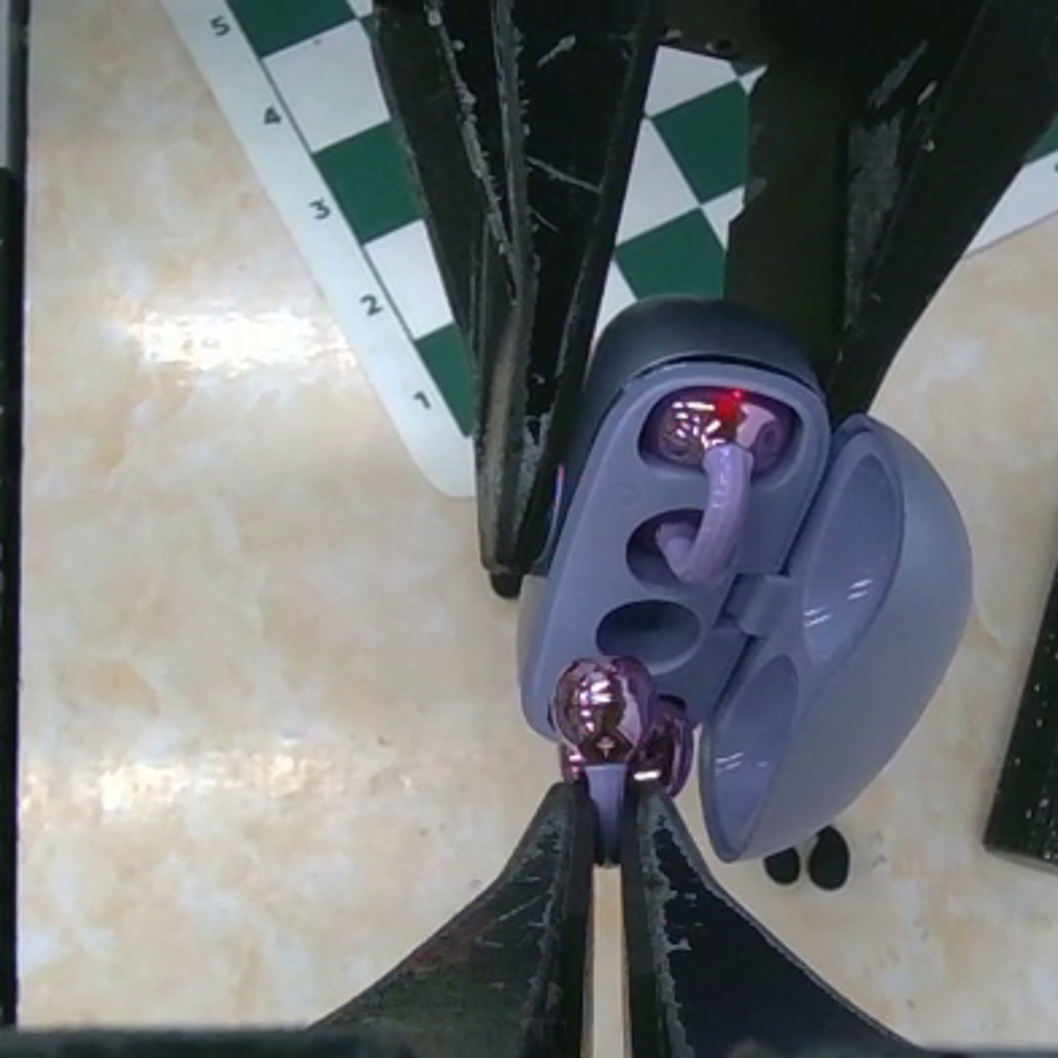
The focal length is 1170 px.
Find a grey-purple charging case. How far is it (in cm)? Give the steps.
Location: (800, 649)
Edge pixels: (564, 467), (921, 711)
Size in pixels = sqrt((921 - 564)**2 + (711 - 467)**2) = 432 px
Real size ~ 4.9 cm
Distance = focal length * real size / size in pixels = 1170 * 4.9 / 432 = 13.3 cm
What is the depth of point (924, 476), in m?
0.125
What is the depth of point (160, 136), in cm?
38.3
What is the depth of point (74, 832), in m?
0.347
